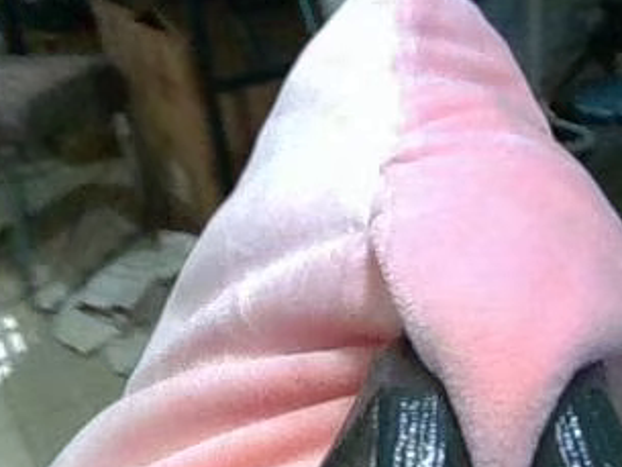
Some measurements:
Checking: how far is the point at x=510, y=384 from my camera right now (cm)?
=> around 7 centimeters
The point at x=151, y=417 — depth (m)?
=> around 0.13 meters
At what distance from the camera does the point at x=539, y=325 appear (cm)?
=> around 8 centimeters
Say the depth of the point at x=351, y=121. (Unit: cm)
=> around 15 centimeters
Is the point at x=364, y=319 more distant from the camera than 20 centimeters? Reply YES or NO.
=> NO
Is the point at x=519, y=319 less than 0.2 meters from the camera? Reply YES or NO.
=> YES
